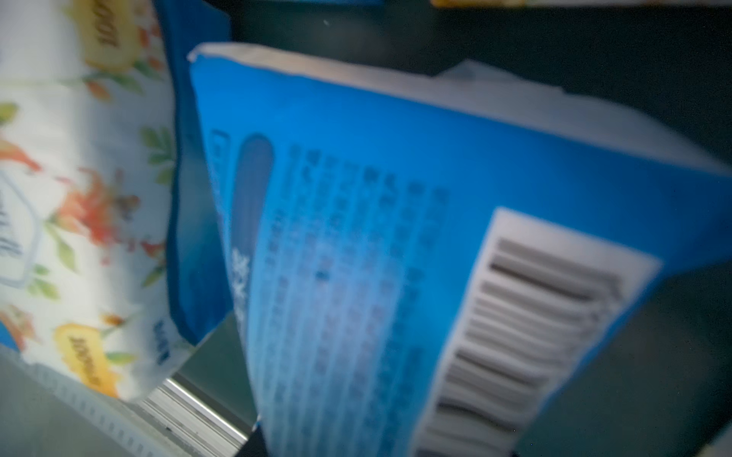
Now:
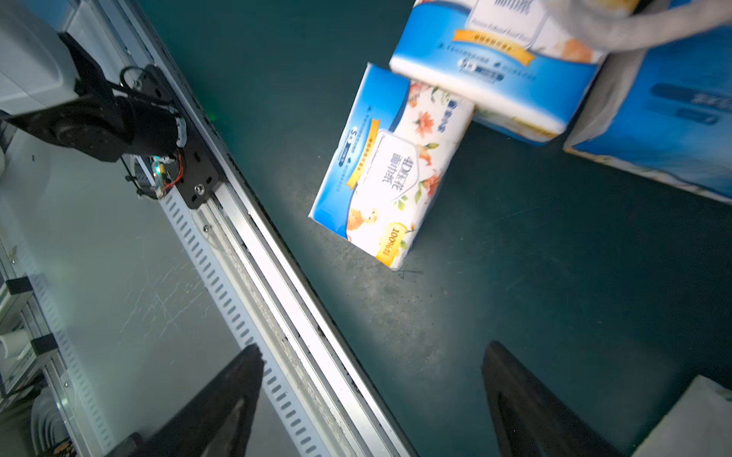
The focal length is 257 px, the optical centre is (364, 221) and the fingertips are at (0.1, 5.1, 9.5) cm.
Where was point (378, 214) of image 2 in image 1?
[26, 318]
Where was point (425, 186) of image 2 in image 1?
[70, 228]
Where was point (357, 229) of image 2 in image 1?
[27, 349]
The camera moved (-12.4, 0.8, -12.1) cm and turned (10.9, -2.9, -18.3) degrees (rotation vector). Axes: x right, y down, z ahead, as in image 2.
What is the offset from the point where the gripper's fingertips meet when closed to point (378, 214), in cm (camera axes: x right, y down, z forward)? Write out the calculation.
Same point in image 1: (26, 318)
Lens distortion: small
With the camera's turn undone = (26, 318) rotated by (-10.9, 2.9, 18.3) degrees = (24, 257)
Disparity in x = 24 − 378 = -354 px
Pixels from centre = 24 − 364 = -340 px
Depth = (focal length × move right − pixels from centre × move ahead) ÷ disparity = (257 × (-12.4) − (-340) × (-12.1)) ÷ (-354) = (-3186.8 − 4114) ÷ (-354) = -7300.8 ÷ (-354) = 20.6 cm
Right of the camera = (x − centre x) × depth ÷ focal length = (378 − 364) × 20.6 ÷ 257 = 1.1 cm
Down from the camera = (y − centre y) × depth ÷ focal length = (214 − 221) × 20.6 ÷ 257 = -0.6 cm
From the fingertips = (right, down, depth) − fingertips = (1.1, -0.6, 20.6) − (0.1, 5.1, 9.5) = (1.0, -5.7, 11.1) cm
Between the fingers? no
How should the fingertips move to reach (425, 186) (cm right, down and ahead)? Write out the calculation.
Same point in image 1: (70, 228)
Lens distortion: small
With the camera's turn undone = (70, 228) rotated by (-10.9, 2.9, 18.3) degrees = (105, 189)
Disparity in x = 105 − 425 = -320 px
Pixels from centre = 105 − 364 = -259 px
Depth = (focal length × move right − pixels from centre × move ahead) ÷ disparity = (257 × (-12.4) − (-259) × (-12.1)) ÷ (-320) = (-3186.8 − 3133.9) ÷ (-320) = -6320.7 ÷ (-320) = 19.8 cm
Right of the camera ≈ 4.8 cm
Down from the camera ≈ -2.5 cm
From the fingertips = (right, down, depth) − fingertips = (4.8, -2.5, 19.8) − (0.1, 5.1, 9.5) = (4.7, -7.6, 10.3) cm
Between the fingers? no
